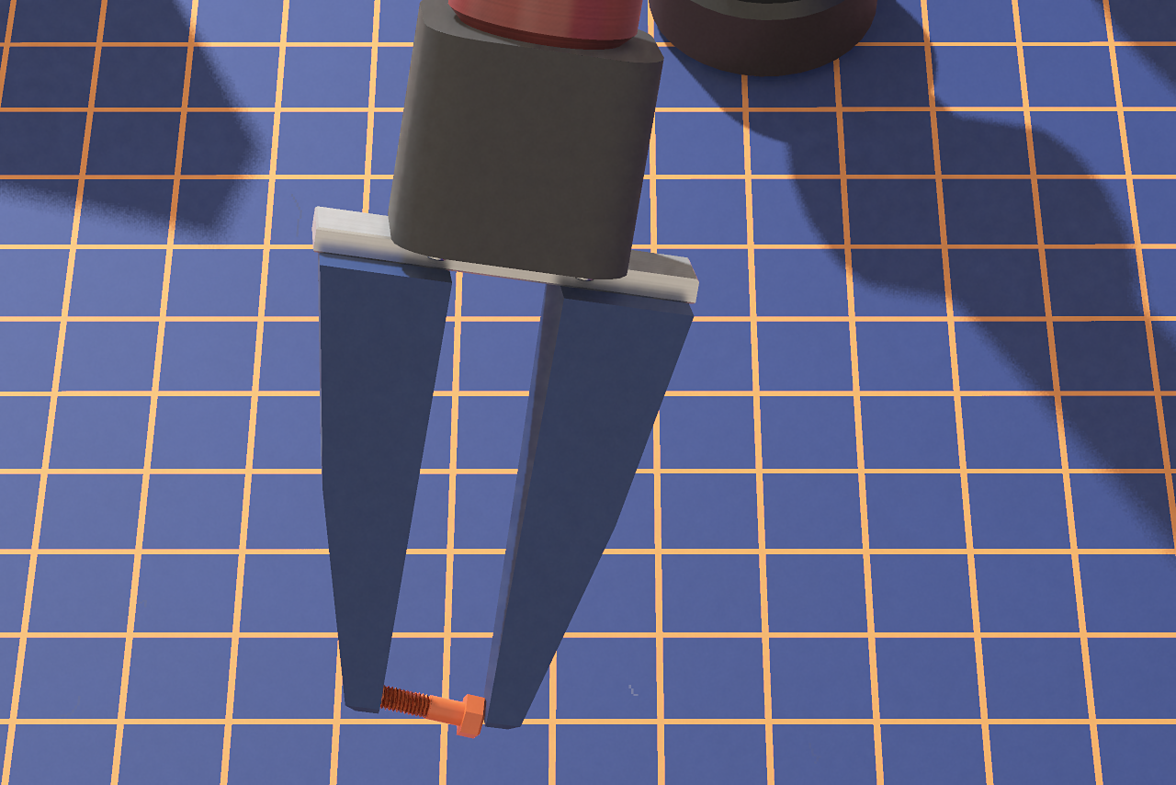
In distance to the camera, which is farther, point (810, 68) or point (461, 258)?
point (810, 68)

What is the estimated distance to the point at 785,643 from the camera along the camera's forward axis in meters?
1.12

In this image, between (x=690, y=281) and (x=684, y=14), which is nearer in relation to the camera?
(x=690, y=281)

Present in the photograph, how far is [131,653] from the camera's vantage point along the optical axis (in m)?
1.12

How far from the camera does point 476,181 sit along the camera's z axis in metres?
0.82

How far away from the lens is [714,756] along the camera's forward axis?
109.5cm

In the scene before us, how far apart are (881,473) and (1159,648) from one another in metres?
0.11

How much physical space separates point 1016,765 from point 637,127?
0.34m

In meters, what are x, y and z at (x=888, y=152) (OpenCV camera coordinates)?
(0.104, -0.083, 1.260)

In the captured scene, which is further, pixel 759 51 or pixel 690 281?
pixel 759 51

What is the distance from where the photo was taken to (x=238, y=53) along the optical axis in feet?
4.24

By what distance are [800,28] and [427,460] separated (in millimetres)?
214

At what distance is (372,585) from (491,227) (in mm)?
94

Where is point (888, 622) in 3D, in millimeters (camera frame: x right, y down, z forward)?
(93, 71, 1127)

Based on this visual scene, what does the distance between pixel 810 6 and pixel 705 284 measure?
0.11 metres

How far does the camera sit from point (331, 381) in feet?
2.74

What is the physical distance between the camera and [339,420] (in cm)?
84.0

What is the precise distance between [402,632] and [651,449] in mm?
107

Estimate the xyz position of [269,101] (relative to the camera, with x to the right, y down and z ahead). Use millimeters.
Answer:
(-111, -102, 1276)

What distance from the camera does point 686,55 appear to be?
1.29 metres

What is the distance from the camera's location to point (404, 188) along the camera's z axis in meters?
0.83
